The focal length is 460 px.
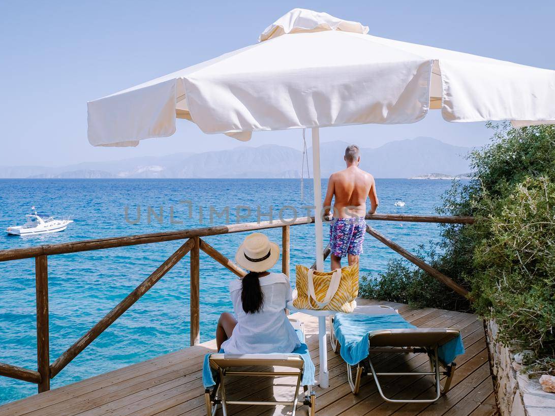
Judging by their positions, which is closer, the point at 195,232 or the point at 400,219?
the point at 195,232

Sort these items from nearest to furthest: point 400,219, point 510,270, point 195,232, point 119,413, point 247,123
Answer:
point 247,123, point 119,413, point 510,270, point 195,232, point 400,219

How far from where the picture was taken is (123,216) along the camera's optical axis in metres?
36.7

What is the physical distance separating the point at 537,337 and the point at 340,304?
103 centimetres

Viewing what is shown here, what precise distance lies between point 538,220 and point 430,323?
1977 mm

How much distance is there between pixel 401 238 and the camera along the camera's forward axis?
70.1ft

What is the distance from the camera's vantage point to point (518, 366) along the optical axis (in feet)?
7.75

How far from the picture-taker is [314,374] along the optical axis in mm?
2943

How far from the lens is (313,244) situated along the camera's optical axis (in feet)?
69.5

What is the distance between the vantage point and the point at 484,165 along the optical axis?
18.6 ft

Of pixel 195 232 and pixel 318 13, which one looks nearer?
pixel 318 13

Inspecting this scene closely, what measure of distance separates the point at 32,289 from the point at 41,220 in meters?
13.9

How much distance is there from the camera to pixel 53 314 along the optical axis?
12.0 meters

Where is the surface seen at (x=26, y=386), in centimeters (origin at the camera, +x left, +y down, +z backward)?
(423, 302, -740)

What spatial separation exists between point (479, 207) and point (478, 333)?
55.1 inches

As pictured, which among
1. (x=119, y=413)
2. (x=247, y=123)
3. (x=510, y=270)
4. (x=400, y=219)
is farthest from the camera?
(x=400, y=219)

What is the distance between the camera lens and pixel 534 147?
4.85 meters

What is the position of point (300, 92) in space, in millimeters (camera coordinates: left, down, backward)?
(-91, -490, -1964)

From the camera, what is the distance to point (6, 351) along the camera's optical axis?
980cm

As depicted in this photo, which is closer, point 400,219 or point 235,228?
point 235,228

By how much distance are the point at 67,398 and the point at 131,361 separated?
19.0ft

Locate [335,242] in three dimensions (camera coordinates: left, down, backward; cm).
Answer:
(-63, 37, -511)

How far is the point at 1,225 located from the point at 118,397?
35.6m
